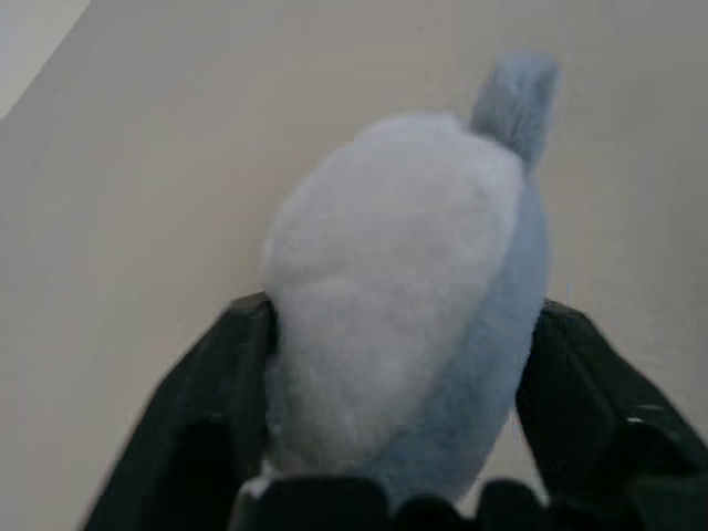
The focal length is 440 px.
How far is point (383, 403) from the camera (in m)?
0.071
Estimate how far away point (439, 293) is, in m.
0.072
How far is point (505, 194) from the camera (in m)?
0.074
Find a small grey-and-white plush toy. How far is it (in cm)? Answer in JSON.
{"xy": [404, 271], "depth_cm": 7.6}
